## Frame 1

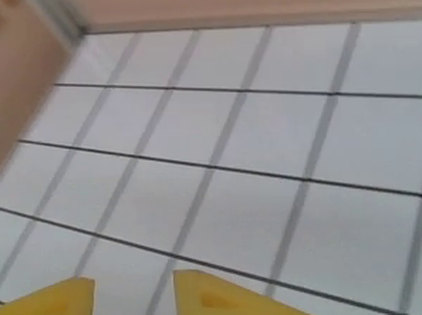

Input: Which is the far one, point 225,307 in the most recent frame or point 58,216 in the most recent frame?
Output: point 58,216 in the most recent frame
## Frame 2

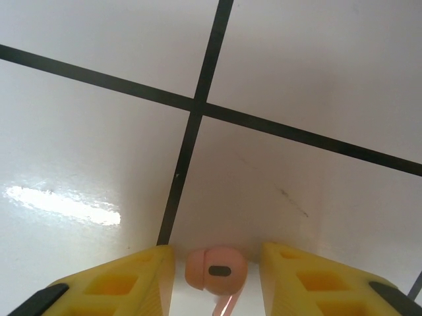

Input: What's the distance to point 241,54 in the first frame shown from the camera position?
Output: 26.2 inches
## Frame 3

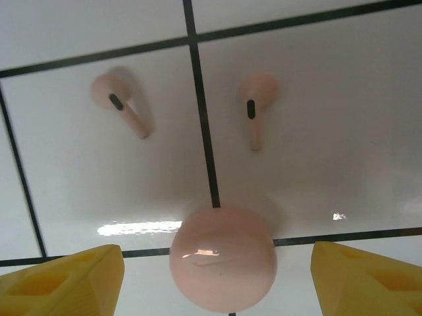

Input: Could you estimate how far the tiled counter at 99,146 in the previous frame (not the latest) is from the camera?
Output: 3.2 inches
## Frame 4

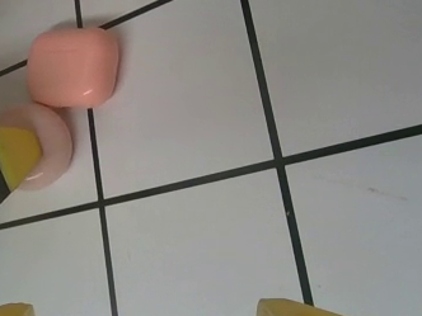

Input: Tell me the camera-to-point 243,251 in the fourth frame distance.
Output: 9.2 inches
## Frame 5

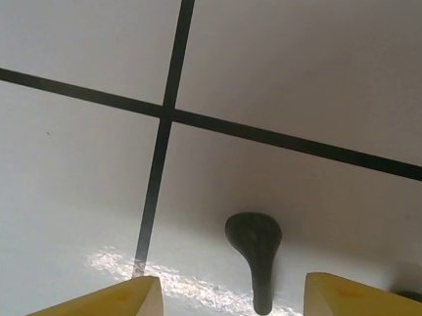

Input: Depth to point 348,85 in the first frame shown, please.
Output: 22.7 inches
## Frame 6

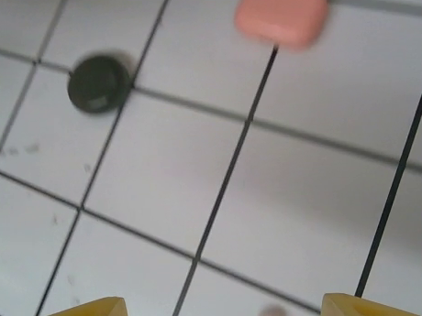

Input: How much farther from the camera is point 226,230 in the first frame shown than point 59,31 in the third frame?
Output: 16.5 inches
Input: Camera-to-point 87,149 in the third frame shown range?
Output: 5.1 inches
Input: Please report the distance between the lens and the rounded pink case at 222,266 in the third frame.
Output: 4.5 inches
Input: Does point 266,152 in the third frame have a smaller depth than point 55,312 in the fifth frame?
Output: no
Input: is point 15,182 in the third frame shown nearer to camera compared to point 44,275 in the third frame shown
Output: no
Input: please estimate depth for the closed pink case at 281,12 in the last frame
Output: 9.5 inches
